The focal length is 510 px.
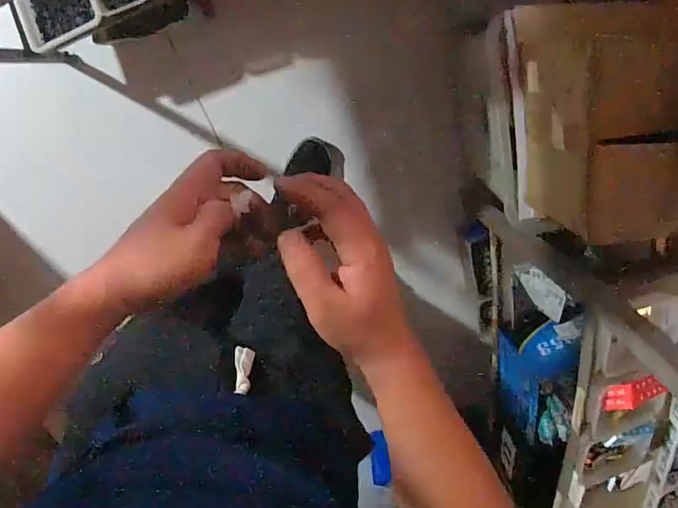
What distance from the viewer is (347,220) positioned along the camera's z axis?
1.250ft

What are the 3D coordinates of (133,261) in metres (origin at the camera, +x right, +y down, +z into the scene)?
(-0.141, 0.006, 0.334)

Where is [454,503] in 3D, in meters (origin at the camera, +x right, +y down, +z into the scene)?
(0.106, 0.202, 0.381)

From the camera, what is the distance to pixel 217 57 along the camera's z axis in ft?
4.024

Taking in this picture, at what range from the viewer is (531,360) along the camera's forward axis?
3.791 feet

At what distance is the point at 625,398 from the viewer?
0.745m

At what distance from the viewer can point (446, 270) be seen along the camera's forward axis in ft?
4.756

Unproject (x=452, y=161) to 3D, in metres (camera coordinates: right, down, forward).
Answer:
(0.289, -0.223, 1.241)

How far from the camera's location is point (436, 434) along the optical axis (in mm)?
404

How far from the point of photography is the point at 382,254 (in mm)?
389

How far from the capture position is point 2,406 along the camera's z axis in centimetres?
28.6

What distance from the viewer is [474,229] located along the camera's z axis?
4.255 ft
